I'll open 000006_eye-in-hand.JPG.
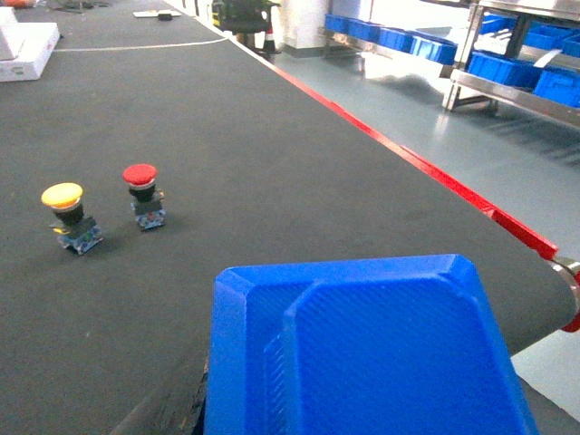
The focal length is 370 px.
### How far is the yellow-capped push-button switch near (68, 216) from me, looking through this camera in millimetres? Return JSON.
{"estimate_mm": 398}

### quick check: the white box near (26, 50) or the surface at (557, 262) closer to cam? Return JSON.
{"estimate": "surface at (557, 262)"}

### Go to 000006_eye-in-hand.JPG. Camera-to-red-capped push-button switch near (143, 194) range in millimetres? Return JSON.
{"estimate_mm": 440}

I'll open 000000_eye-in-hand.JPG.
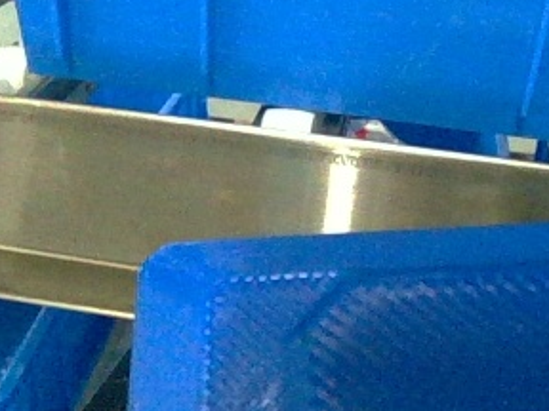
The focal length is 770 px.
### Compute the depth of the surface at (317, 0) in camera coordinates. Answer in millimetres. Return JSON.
{"estimate_mm": 299}

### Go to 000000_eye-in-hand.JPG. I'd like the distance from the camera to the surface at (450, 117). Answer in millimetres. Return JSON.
{"estimate_mm": 318}

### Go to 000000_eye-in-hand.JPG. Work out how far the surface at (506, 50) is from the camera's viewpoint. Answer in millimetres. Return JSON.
{"estimate_mm": 297}

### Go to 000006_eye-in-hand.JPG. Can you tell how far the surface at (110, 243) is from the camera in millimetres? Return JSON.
{"estimate_mm": 444}

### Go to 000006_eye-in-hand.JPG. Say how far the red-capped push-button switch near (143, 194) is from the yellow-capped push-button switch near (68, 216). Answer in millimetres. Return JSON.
{"estimate_mm": 82}

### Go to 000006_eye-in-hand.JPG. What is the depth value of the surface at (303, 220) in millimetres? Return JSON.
{"estimate_mm": 503}

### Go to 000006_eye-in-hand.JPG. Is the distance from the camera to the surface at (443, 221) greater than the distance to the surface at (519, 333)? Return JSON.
{"estimate": true}

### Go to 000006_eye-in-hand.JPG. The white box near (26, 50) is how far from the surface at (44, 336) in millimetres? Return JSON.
{"estimate_mm": 995}

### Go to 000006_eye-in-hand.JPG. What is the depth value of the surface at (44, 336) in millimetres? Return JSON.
{"estimate_mm": 341}

